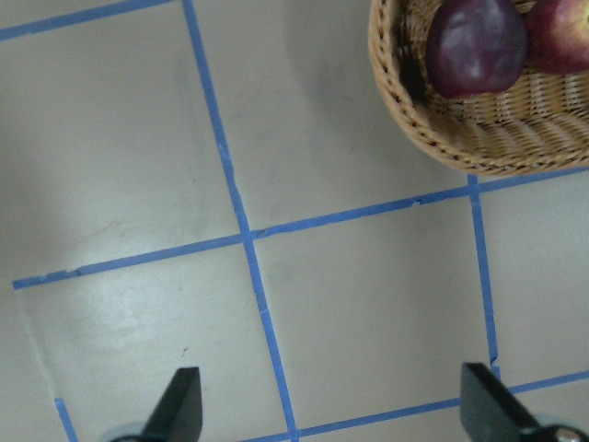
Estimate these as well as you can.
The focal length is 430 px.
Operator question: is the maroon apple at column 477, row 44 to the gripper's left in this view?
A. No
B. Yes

A

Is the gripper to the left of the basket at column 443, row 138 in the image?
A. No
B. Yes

B

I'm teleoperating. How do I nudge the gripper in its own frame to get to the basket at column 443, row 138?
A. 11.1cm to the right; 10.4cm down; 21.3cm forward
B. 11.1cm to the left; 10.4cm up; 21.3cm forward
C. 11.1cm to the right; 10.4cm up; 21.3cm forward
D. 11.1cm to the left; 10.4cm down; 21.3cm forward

C

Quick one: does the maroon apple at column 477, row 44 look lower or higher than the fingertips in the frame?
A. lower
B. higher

B

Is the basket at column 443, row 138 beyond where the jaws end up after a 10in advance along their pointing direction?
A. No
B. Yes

A

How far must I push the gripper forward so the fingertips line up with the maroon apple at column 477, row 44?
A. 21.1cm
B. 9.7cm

A

